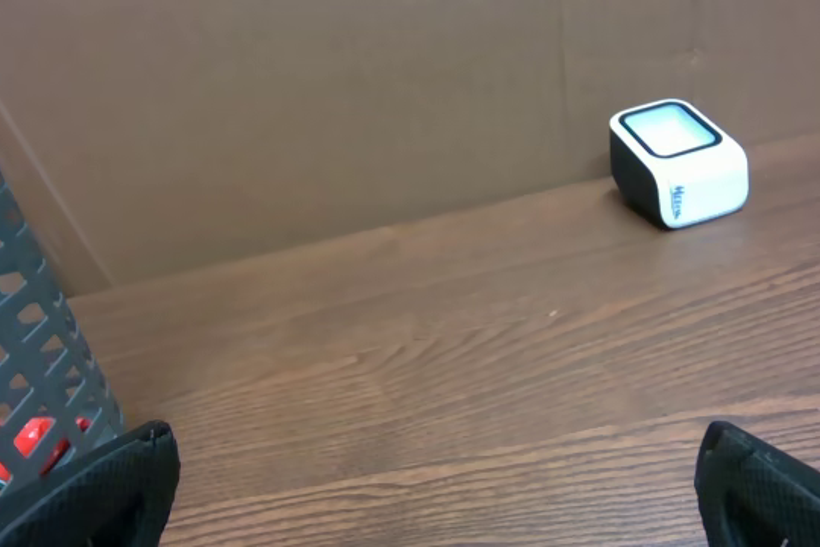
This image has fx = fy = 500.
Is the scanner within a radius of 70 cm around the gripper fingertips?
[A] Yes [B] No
A
